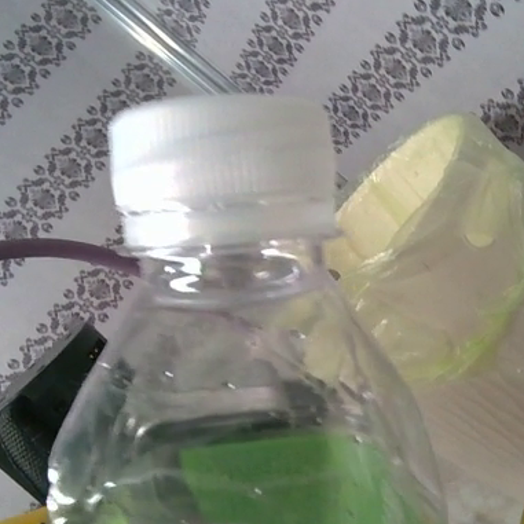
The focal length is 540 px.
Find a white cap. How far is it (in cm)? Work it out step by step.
Pixel: (233, 168)
Edge pixels: (218, 96), (228, 243)
Size in pixels = √((228 - 218)² + (243 - 96)²) = 147 px
Real size ≈ 2.0 cm
Depth = focal length · real size / size in pixels = 540 · 2.0 / 147 = 7.3 cm
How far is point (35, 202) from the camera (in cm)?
75.6
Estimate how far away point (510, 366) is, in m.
0.400
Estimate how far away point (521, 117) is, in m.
0.609
